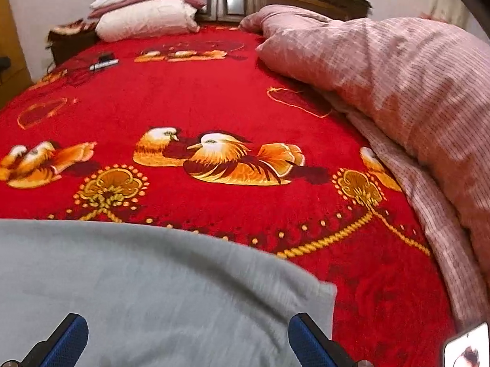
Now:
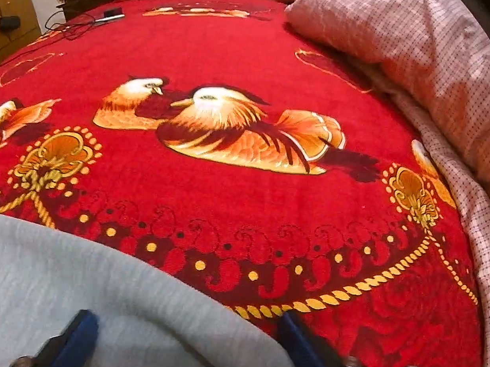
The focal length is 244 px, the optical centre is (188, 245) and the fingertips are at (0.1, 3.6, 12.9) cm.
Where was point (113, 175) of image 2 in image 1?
[162, 195]
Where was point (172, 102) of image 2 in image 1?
[187, 146]
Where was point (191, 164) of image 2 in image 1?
[210, 186]
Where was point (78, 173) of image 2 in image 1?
[137, 195]
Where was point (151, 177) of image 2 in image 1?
[188, 195]
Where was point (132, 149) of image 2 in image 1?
[170, 179]
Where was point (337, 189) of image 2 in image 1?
[299, 190]
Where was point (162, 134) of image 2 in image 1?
[187, 168]
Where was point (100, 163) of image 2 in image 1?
[151, 188]
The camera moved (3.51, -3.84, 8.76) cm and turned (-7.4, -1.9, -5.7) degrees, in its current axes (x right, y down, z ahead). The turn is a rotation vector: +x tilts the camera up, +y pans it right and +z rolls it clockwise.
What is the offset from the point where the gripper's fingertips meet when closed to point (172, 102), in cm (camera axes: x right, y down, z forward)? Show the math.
Same point in image 1: (187, 146)
Lens distortion: too large to triangulate
Depth by eye ≈ 17.6 cm
Right of the camera ≈ -1.4 cm
Down from the camera ≈ -11.7 cm
From the fingertips = (right, down, depth) - fingertips = (-1.4, -11.7, 17.6) - (0.1, 3.6, 12.9) = (-1.5, -15.3, 4.7) cm
Is that point where the fingertips would close? no
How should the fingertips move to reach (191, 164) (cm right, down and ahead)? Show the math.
Same point in image 1: (210, 186)
Lens distortion: small
With the camera's turn undone = (210, 186) rotated by (7.4, 1.9, 5.7) degrees = (227, 154)
Disparity in x = 227 - 191 = 36 px
Pixels from centre = 227 - 188 = 39 px
Depth = (focal length × move right - pixels from centre × move ahead) / disparity = (244 × 3.51 - 39 × 8.76) / 36 = (856.44 - 341.64) / 36 = 514.8 / 36 = 14.3 cm
Right of the camera ≈ 0.2 cm
Down from the camera ≈ -5.0 cm
From the fingertips = (right, down, depth) - fingertips = (0.2, -5.0, 14.3) - (0.1, 3.6, 12.9) = (0.1, -8.6, 1.4) cm
Is that point where the fingertips would close? no
